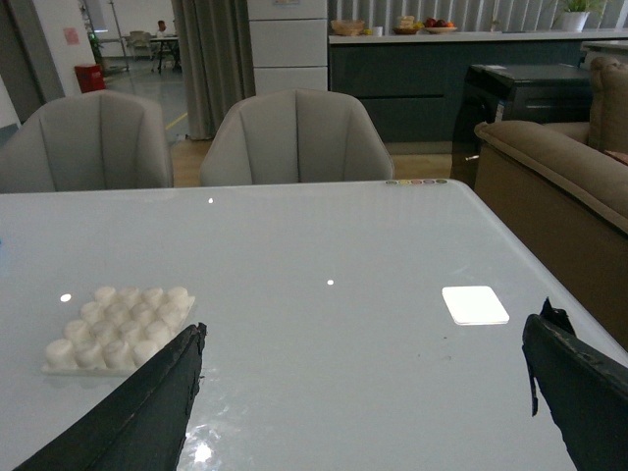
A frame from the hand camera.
**What's the range from the camera to the surface at x=35, y=356 (inches)? Don't use digits.**
Eighteen inches.

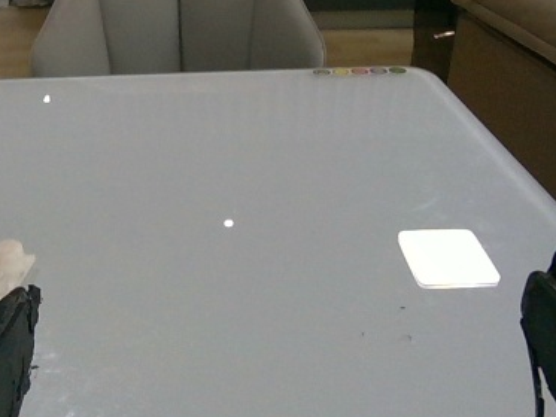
**What's the range from the camera to the surface at x=297, y=188 (inches)? Don't use digits.**
Twenty-five inches.

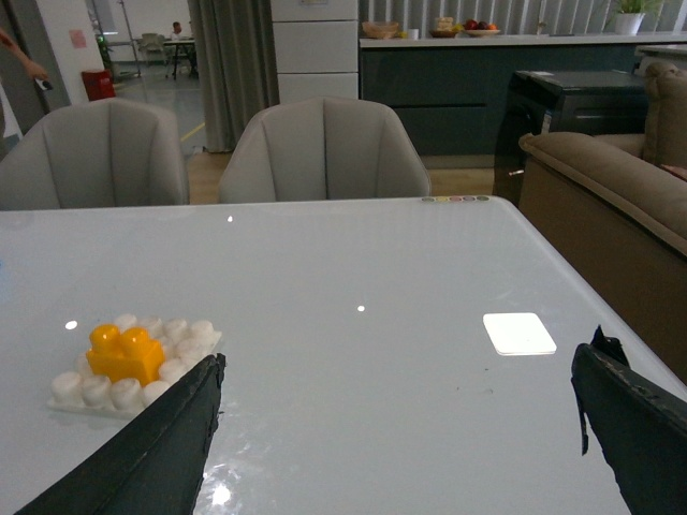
**What's the range from the camera to the surface at x=262, y=149 (inches)? Don't use digits.**
Thirty-nine inches.

